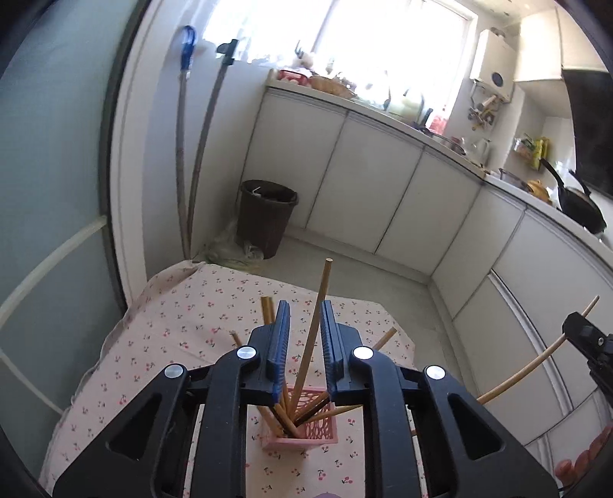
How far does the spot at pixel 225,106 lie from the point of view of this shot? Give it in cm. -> 67.0 cm
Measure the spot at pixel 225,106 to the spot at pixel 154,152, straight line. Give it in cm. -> 37.2 cm
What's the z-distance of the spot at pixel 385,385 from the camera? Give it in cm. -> 6.2 cm
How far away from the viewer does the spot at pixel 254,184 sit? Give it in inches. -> 40.5 in
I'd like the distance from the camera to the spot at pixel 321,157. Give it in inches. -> 41.5 in
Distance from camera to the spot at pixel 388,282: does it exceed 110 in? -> no
